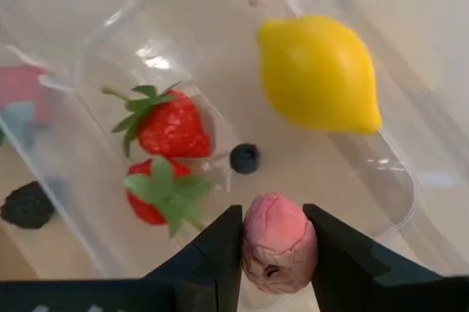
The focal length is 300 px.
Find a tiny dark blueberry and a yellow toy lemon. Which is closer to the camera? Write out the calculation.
Tiny dark blueberry: pixel (244, 158), depth ≈ 14.6 cm
Yellow toy lemon: pixel (322, 75), depth ≈ 11.4 cm
Comparison: 11.4 < 14.6
Closer: yellow toy lemon
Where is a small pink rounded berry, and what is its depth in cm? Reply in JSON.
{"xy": [276, 241], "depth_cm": 8.2}
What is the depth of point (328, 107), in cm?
11.8
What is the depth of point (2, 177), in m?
0.17
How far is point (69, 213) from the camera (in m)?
0.17
